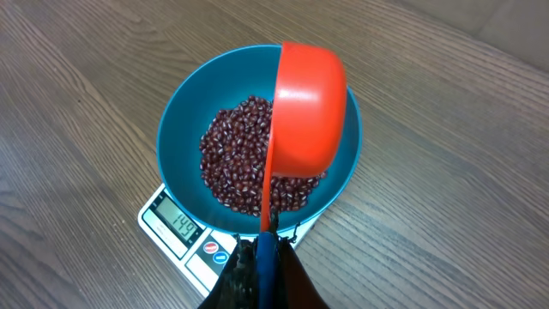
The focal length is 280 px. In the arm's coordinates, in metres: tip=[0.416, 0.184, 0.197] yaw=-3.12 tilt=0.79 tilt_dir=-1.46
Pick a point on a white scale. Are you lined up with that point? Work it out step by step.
White scale: at (197, 247)
Where the gripper would land if it went straight down: (291, 257)
Error right in the picture: about -0.094 m
Error up in the picture: about 0.009 m
Picture right, in the arm's axes = (cos(yaw), sin(yaw)) = (cos(-3.12), sin(-3.12)) = (-1.000, -0.022)
Picture up, in the arm's axes = (-sin(yaw), cos(yaw)) = (0.022, -1.000)
Move = error right * picture right + error up * picture up = -0.094 * (-1.000, -0.022) + 0.009 * (0.022, -1.000) = (0.094, -0.007) m
Goal = tip + move = (0.416, 0.184) + (0.094, -0.007) = (0.510, 0.177) m
Distance to move = sqrt(0.094^2 + (-0.007)^2) = 0.094 m
Lined up (within 0.02 m)? 0.094 >= 0.02, so no
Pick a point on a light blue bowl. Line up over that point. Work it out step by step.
Light blue bowl: at (237, 75)
Where the gripper would land if it went straight down: (291, 257)
Error right in the picture: about -0.047 m
Error up in the picture: about 0.168 m
Picture right, in the arm's axes = (cos(yaw), sin(yaw)) = (cos(-3.12), sin(-3.12)) = (-1.000, -0.022)
Picture up, in the arm's axes = (-sin(yaw), cos(yaw)) = (0.022, -1.000)
Move = error right * picture right + error up * picture up = -0.047 * (-1.000, -0.022) + 0.168 * (0.022, -1.000) = (0.051, -0.167) m
Goal = tip + move = (0.416, 0.184) + (0.051, -0.167) = (0.467, 0.017) m
Distance to move = sqrt(0.051^2 + (-0.167)^2) = 0.175 m
Lined up already (within 0.02 m)? 0.175 >= 0.02, so no
